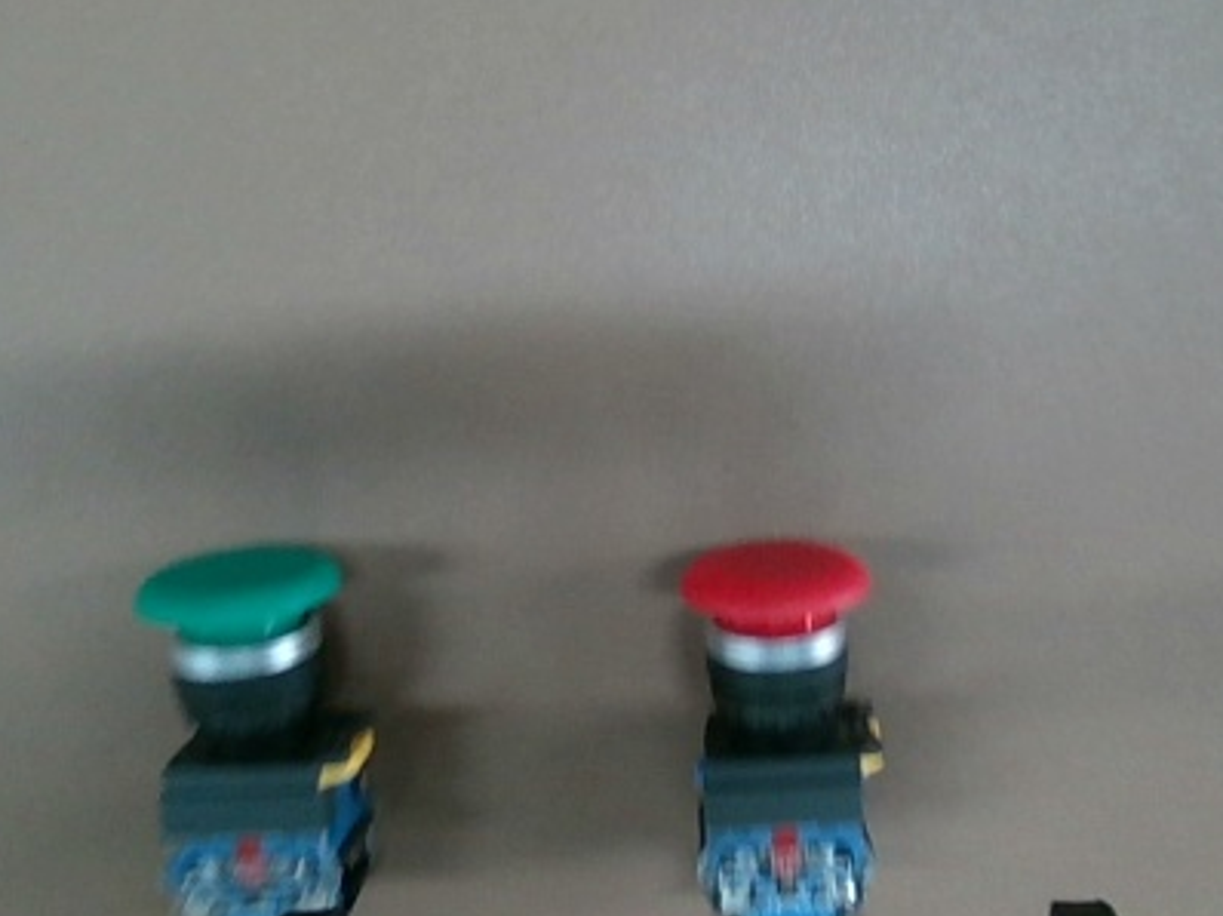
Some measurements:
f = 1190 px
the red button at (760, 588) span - 0.038 m
